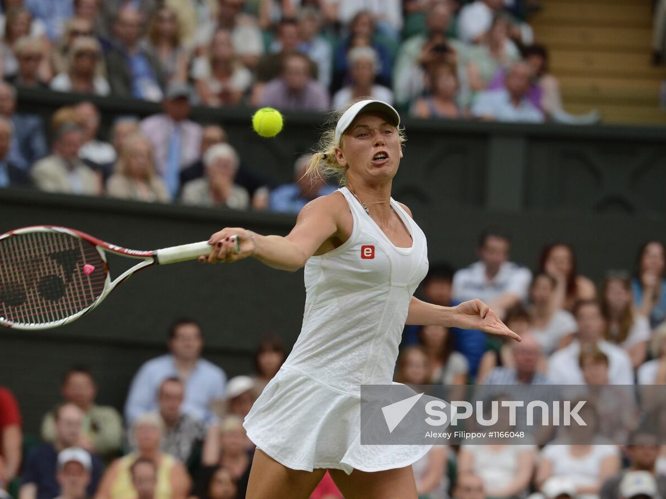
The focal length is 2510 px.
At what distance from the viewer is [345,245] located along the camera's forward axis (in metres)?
8.98

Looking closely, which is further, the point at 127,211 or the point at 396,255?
the point at 127,211

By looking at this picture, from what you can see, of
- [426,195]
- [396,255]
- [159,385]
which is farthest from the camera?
[426,195]

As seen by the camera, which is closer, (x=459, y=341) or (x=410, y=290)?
(x=410, y=290)

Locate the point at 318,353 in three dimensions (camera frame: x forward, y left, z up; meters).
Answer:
(9.16, 0.05, -0.38)

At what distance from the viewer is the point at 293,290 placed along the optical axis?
19750 mm

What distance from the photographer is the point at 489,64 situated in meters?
22.4

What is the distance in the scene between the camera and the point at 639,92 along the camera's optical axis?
83.2ft

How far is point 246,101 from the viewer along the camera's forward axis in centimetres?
2169

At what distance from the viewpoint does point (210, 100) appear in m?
21.5

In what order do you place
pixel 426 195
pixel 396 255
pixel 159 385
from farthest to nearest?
pixel 426 195
pixel 159 385
pixel 396 255

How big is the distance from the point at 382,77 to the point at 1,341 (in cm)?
445

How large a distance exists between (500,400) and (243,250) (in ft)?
27.6

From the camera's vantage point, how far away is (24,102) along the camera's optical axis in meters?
20.6

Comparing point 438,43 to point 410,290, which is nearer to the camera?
point 410,290

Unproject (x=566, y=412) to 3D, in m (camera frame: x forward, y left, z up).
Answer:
(17.13, -1.59, -1.11)

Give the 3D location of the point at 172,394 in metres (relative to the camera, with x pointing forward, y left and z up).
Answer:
(17.27, 1.10, -1.00)

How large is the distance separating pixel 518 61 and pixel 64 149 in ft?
14.7

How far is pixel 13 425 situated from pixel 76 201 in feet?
8.48

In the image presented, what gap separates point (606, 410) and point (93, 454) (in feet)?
11.2

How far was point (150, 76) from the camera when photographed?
21.8 m

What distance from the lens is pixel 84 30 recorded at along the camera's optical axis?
2120cm

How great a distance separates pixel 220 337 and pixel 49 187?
1785 millimetres
